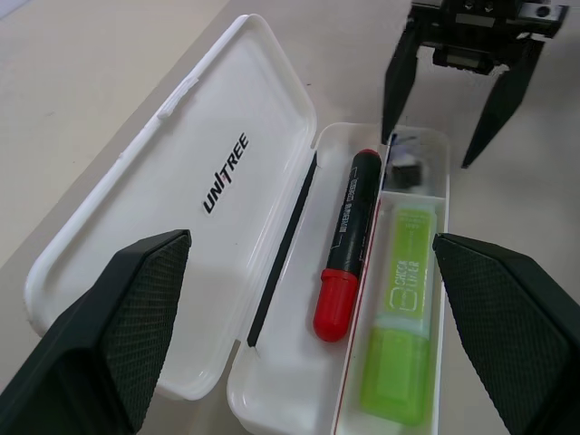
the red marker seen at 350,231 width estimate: 1.8 centimetres
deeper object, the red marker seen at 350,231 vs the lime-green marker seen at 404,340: The red marker
